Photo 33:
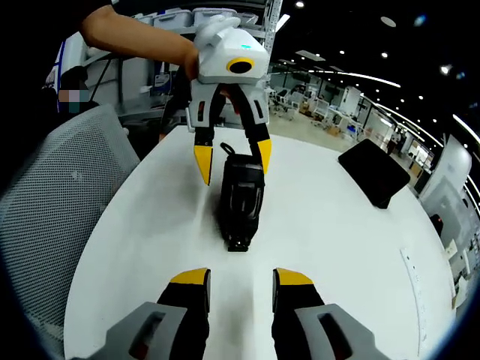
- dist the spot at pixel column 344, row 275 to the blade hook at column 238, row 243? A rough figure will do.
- around 0.16 meters
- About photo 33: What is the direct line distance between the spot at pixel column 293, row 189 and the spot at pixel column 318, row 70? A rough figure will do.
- around 5.90 meters
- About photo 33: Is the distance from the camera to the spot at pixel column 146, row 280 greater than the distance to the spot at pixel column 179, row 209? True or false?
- false
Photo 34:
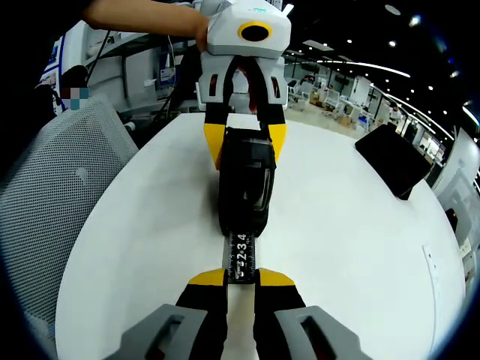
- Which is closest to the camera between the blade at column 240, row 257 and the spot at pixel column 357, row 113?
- the blade at column 240, row 257
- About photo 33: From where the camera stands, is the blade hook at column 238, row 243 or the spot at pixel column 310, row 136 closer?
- the blade hook at column 238, row 243
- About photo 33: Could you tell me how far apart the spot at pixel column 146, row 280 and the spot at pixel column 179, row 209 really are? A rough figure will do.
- around 0.11 meters
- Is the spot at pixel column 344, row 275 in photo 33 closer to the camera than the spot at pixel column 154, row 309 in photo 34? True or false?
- false
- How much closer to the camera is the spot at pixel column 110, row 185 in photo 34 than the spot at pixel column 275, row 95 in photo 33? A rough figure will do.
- 3.77 meters
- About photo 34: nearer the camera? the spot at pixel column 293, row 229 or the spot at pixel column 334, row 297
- the spot at pixel column 334, row 297
